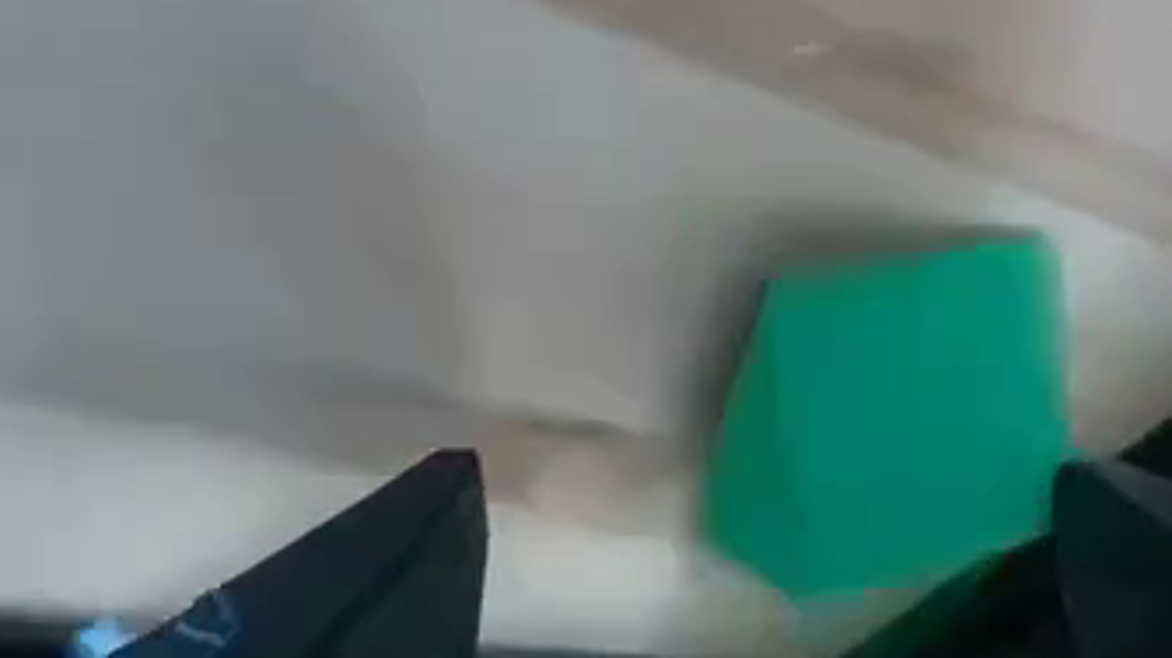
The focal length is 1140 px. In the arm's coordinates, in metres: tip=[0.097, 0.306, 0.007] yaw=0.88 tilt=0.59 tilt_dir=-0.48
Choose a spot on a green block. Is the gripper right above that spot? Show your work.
Green block: at (893, 428)
Where the gripper would land: (791, 448)
Gap right in the picture ≈ 0.010 m
Gap up in the picture ≈ 0.000 m
Picture right, in the arm's axes = (cos(yaw), sin(yaw)) = (cos(0.88), sin(0.88)) = (0.637, 0.771)
Picture up, in the arm's axes = (-sin(yaw), cos(yaw)) = (-0.771, 0.637)
Move = gap right × picture right + gap up × picture up = 0.010 × (0.637, 0.771) + 0.000 × (-0.771, 0.637) = (0.006, 0.008) m
Goal = tip + move = (0.097, 0.306) + (0.006, 0.008) = (0.103, 0.314) m
Distance to move = √(0.006² + 0.008²) = 0.010 m
Lined up (within 0.02 m)? 0.010 < 0.02, so yes
